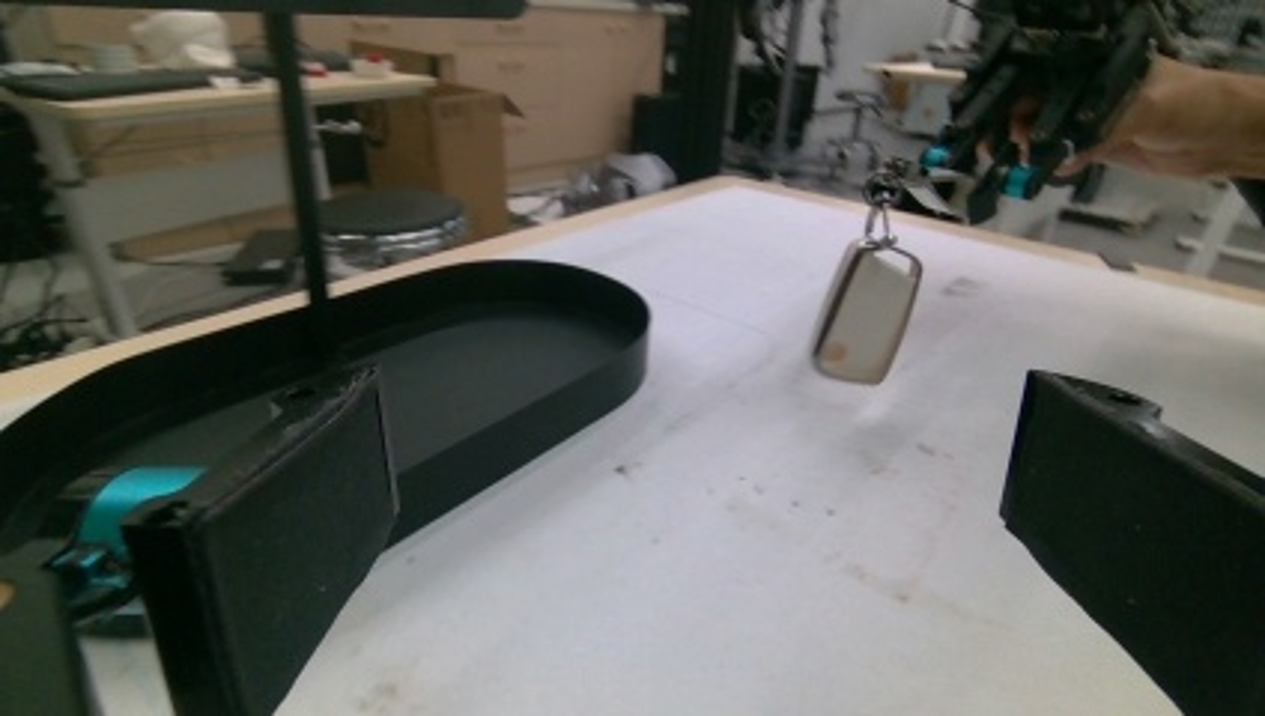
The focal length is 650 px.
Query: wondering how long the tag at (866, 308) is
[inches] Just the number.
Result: 2.8
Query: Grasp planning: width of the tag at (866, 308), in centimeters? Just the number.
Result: 3.8
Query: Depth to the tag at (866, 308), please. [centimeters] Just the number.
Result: 31.8
